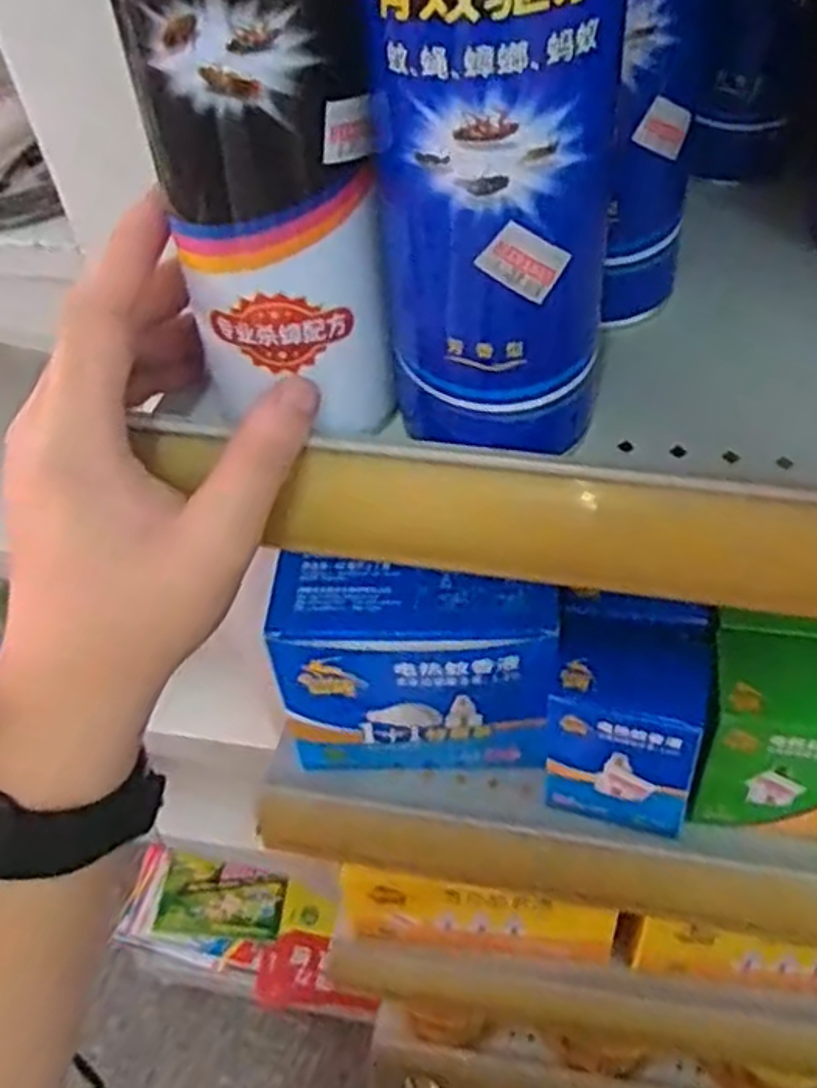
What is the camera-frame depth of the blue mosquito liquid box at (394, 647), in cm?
45.5
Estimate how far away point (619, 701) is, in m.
0.411
